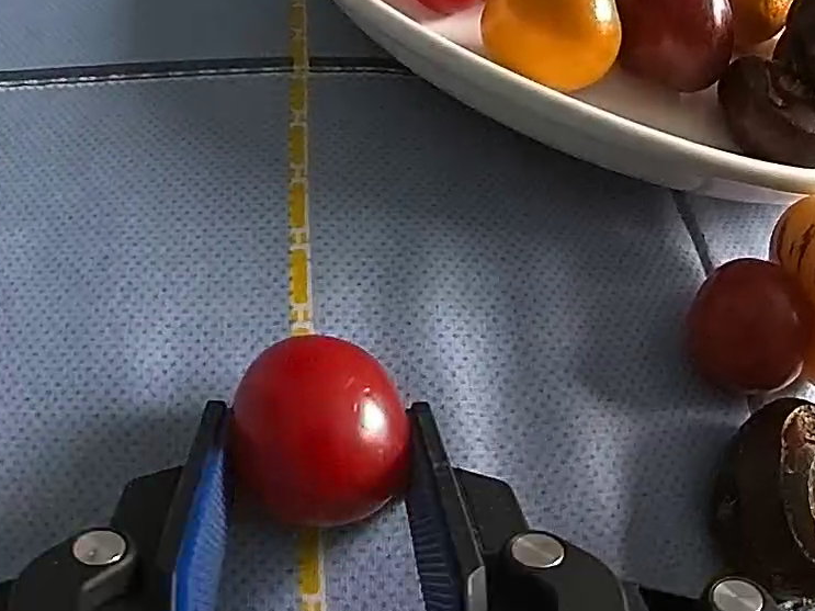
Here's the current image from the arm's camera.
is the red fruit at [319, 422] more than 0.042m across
No.
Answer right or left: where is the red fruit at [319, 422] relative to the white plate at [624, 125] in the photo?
Left.
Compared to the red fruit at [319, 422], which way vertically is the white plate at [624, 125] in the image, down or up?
Up.
